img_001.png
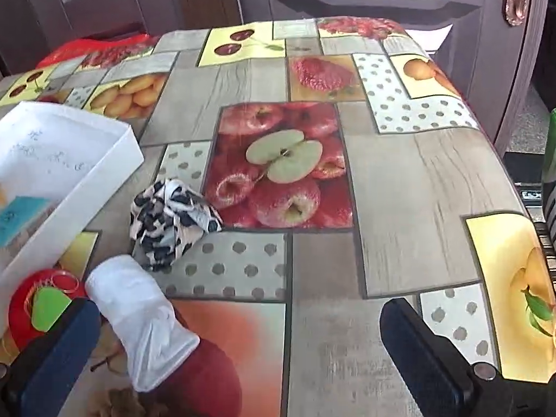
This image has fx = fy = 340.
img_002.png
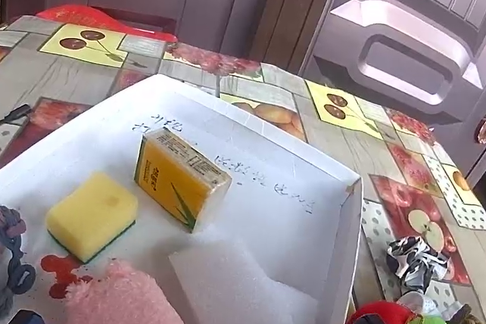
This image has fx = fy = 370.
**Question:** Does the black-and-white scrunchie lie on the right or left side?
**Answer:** right

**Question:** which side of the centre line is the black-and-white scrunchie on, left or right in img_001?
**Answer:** left

